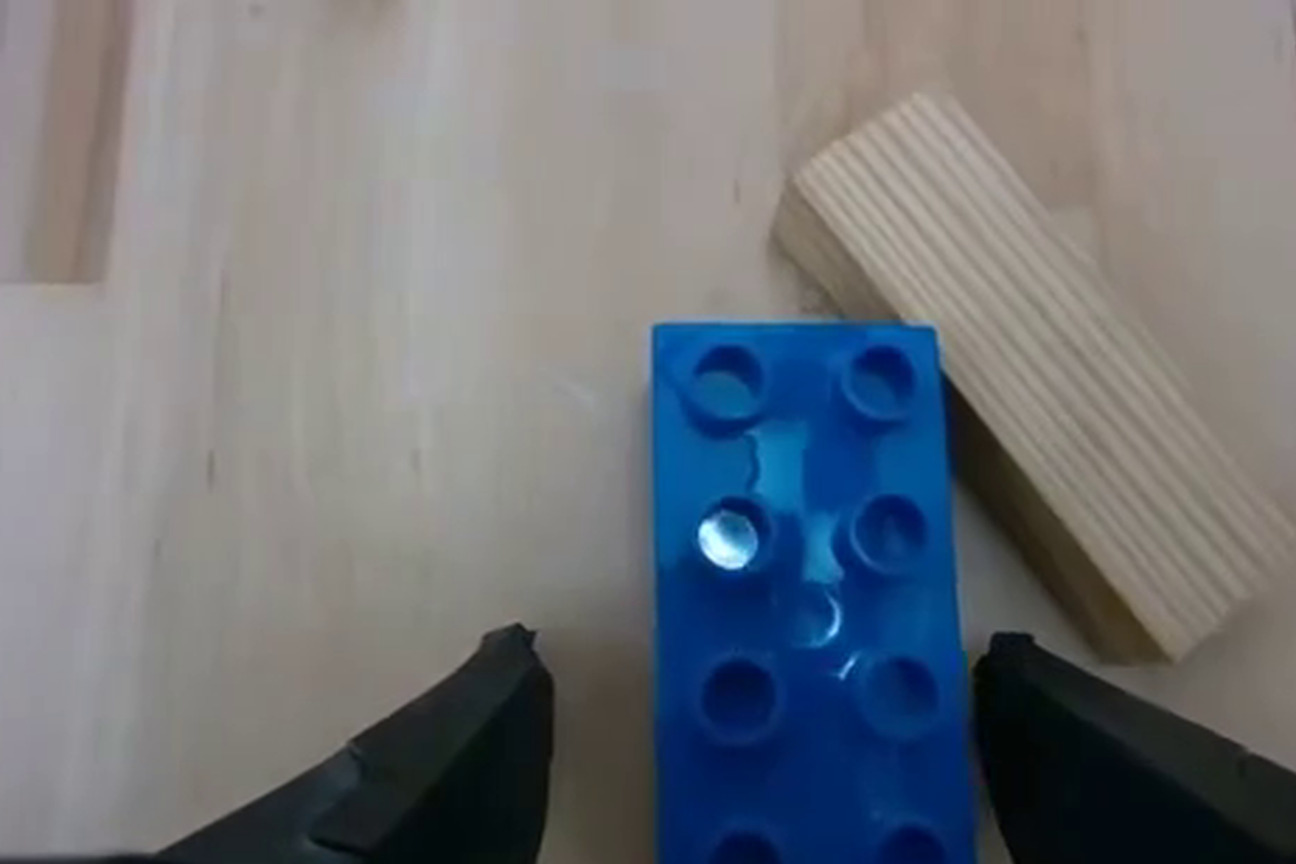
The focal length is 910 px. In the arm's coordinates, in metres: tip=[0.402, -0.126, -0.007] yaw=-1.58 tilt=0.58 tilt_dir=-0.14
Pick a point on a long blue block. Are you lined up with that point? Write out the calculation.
Long blue block: at (817, 775)
Where the gripper would land: (767, 672)
Error right in the picture ≈ 0.001 m
Error up in the picture ≈ -0.011 m
Picture right, in the arm's axes = (cos(yaw), sin(yaw)) = (cos(-1.58), sin(-1.58)) = (-0.009, -1.000)
Picture up, in the arm's axes = (-sin(yaw), cos(yaw)) = (1.000, -0.009)
Move = error right × picture right + error up × picture up = 0.001 × (-0.009, -1.000) + (-0.011) × (1.000, -0.009) = (-0.011, -0.001) m
Target = tip + move = (0.402, -0.126) + (-0.011, -0.001) = (0.391, -0.127) m
Length of the move = √((-0.011)² + (-0.001)²) = 0.011 m
Lined up (within 0.02 m)? 0.011 < 0.02, so yes
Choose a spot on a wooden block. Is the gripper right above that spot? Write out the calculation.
Wooden block: at (1154, 534)
Where the gripper would land: (767, 672)
Error right in the picture ≈ 0.042 m
Error up in the picture ≈ 0.015 m
Picture right, in the arm's axes = (cos(yaw), sin(yaw)) = (cos(-1.58), sin(-1.58)) = (-0.009, -1.000)
Picture up, in the arm's axes = (-sin(yaw), cos(yaw)) = (1.000, -0.009)
Move = error right × picture right + error up × picture up = 0.042 × (-0.009, -1.000) + 0.015 × (1.000, -0.009) = (0.015, -0.042) m
Target = tip + move = (0.402, -0.126) + (0.015, -0.042) = (0.417, -0.168) m
Length of the move = √(0.015² + (-0.042)²) = 0.045 m
Lined up (within 0.02 m)? 0.045 ≥ 0.02, so no
